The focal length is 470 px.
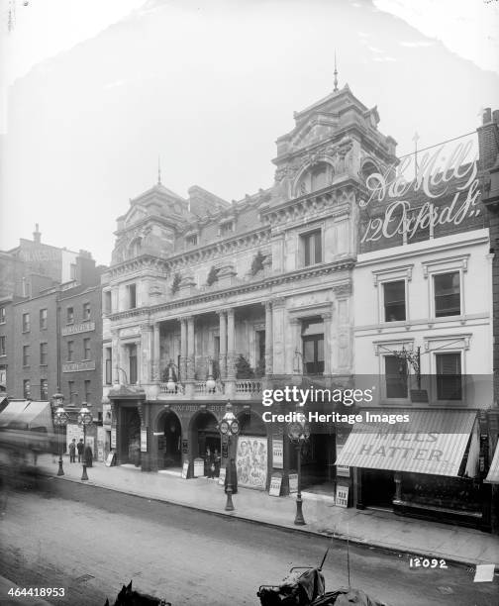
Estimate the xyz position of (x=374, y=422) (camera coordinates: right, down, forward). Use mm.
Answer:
(3953, 3766, 14898)

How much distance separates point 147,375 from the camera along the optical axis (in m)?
27.5

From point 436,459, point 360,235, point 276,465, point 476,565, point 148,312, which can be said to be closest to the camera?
point 476,565

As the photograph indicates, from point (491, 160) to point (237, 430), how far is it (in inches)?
533

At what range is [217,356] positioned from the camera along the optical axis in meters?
25.6

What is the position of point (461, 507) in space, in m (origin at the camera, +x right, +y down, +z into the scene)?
(6.98, 6.72, 15.52)

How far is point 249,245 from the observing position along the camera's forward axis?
24125 millimetres

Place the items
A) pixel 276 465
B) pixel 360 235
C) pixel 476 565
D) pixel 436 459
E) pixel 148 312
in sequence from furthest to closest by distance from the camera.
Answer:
pixel 148 312, pixel 276 465, pixel 360 235, pixel 436 459, pixel 476 565

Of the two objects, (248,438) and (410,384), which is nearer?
(410,384)

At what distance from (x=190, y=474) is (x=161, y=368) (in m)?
6.26

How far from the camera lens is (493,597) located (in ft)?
34.1

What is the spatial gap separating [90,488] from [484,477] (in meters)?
17.2

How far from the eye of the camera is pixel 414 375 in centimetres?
1534

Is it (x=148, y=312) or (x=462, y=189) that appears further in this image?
(x=148, y=312)

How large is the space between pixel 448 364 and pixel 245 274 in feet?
37.5

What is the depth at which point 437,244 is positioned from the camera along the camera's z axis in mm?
14789

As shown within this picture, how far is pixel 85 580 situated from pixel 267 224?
16473 millimetres

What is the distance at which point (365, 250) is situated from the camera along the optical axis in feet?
55.8

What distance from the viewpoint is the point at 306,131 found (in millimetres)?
20125

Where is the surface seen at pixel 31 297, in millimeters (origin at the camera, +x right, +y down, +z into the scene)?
(-10132, -253, 21906)

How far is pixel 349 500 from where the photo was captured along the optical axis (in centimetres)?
1784

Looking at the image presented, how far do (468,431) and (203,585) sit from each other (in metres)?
8.96

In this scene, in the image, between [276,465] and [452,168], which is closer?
[452,168]
